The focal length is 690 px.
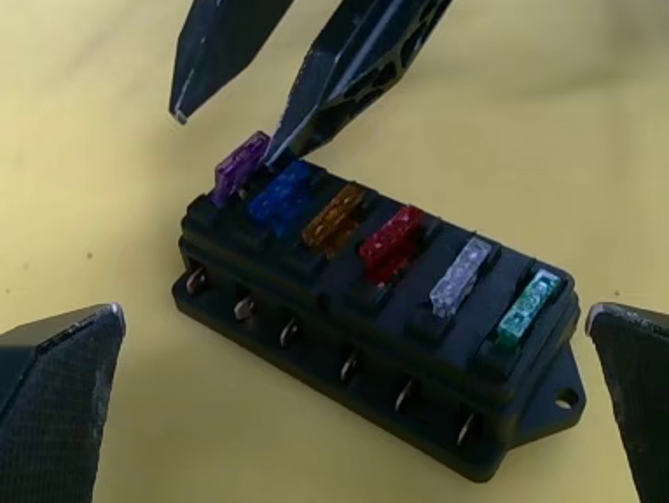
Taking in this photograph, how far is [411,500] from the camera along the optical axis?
152 millimetres

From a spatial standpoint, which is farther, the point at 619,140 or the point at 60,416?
the point at 619,140

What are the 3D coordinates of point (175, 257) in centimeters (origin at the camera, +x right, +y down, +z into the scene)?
(-4.5, 0.2, 19.4)

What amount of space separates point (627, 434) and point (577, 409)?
0.067 meters

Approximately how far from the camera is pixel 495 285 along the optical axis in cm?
15.7

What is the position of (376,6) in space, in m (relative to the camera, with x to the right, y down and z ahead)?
(0.010, -0.058, 0.164)

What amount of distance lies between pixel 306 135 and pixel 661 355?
0.109 m

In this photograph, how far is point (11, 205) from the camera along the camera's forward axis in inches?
7.97

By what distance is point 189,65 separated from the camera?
18.0 centimetres

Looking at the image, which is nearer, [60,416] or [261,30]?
[60,416]

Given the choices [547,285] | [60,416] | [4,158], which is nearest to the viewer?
[60,416]

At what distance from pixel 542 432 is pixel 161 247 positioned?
0.369 feet

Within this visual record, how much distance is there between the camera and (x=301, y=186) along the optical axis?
0.573ft

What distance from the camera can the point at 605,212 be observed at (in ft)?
0.671

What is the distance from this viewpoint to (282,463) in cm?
15.7

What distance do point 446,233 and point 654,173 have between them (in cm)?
8.8

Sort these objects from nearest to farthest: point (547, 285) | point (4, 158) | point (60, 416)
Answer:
point (60, 416) < point (547, 285) < point (4, 158)

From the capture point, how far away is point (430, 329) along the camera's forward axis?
0.485 ft

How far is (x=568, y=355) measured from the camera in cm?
16.7

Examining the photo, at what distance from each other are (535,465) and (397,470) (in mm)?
32

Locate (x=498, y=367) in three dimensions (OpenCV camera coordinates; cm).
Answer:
(3.3, 2.4, 14.1)

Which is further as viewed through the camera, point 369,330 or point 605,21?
point 605,21

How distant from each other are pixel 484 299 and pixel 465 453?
34 mm
